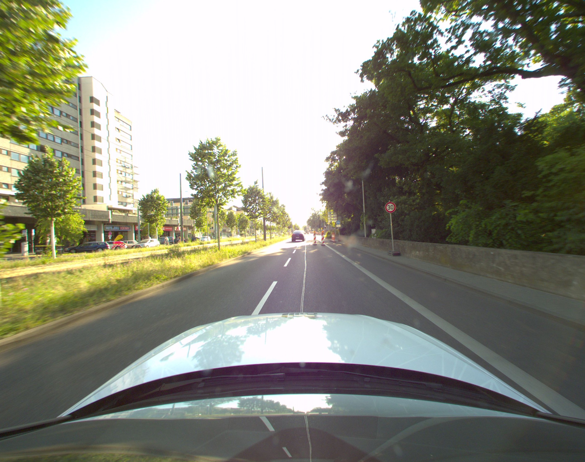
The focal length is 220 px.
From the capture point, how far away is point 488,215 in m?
7.22

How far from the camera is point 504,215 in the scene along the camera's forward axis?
6.56 meters

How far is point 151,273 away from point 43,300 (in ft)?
8.34

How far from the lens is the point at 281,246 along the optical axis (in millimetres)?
23330

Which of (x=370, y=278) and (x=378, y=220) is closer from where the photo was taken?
(x=370, y=278)

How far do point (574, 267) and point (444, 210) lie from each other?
211 inches

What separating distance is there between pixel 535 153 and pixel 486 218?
7.75 feet

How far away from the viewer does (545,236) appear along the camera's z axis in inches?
221

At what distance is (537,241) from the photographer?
230 inches

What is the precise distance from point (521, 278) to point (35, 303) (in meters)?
10.4

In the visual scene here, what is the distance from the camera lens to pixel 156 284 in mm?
6103

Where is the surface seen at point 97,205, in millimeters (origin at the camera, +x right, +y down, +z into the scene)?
(-43110, -5175, 47475)

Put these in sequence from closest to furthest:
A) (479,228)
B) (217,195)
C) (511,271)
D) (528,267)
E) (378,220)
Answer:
(528,267) → (511,271) → (479,228) → (217,195) → (378,220)

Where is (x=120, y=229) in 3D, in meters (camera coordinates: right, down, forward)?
(-35.67, -0.04, 44.41)

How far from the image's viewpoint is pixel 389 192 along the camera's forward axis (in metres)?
14.4

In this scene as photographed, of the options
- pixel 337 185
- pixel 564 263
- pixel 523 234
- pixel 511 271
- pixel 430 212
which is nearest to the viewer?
pixel 564 263

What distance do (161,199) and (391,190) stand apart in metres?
23.1

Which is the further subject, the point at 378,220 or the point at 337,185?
the point at 337,185

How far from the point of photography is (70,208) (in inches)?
583

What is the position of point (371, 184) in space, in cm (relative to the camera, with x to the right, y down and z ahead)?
(580, -347, 1687)

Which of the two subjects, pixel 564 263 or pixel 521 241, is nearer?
pixel 564 263

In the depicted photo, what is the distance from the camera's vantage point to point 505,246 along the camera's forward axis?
653cm

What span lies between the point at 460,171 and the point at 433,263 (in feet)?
11.5
